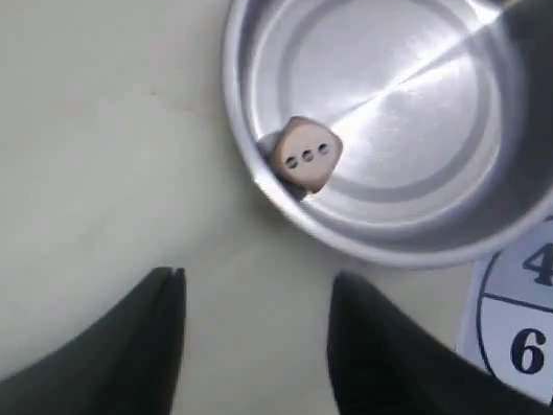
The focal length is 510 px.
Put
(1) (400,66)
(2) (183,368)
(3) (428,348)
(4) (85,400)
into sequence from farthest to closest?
(1) (400,66) > (2) (183,368) > (3) (428,348) > (4) (85,400)

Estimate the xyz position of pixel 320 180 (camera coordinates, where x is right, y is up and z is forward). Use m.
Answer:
(0.021, 0.013, 0.241)

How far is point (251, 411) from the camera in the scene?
263mm

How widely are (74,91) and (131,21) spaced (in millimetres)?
47

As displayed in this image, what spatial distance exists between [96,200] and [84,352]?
19.4cm

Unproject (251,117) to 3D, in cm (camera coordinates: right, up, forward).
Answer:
(-1.3, 4.6, 26.2)

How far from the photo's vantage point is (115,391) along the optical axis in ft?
0.221

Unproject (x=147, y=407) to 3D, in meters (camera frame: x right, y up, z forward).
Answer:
(-0.022, -0.034, 0.089)

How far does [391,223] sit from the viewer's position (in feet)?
0.899

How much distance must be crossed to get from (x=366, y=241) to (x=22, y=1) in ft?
0.696

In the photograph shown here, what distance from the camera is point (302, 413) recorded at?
0.266 meters

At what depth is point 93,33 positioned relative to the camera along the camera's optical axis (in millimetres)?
265

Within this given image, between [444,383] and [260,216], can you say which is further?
[260,216]

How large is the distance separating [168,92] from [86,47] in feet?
0.157

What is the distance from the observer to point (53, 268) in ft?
0.838

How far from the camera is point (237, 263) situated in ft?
0.874

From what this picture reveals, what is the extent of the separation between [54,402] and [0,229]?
22.1 cm

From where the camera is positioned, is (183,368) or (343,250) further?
(183,368)

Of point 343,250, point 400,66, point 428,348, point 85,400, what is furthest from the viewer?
point 400,66

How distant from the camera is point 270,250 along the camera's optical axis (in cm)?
26.9

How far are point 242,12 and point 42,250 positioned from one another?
0.494ft

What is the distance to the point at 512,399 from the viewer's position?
6.9cm

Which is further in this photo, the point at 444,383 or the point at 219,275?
the point at 219,275
